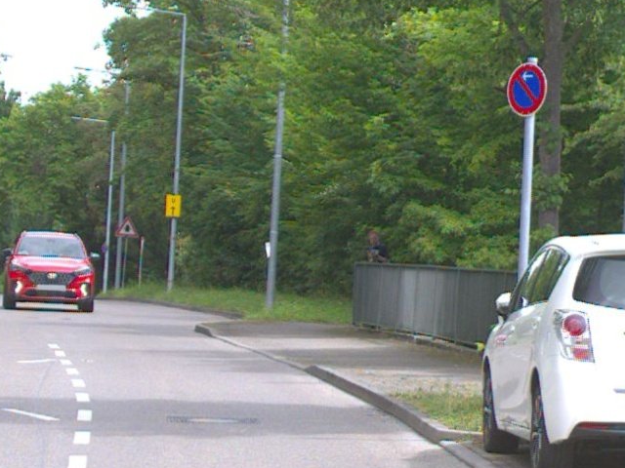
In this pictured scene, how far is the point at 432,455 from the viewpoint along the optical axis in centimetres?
2444

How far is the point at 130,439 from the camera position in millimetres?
26234

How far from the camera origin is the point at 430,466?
23.4 m

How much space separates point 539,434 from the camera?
2430 cm

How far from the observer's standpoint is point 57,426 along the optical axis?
90.2ft

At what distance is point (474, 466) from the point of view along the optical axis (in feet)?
76.9

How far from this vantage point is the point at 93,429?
27439 millimetres
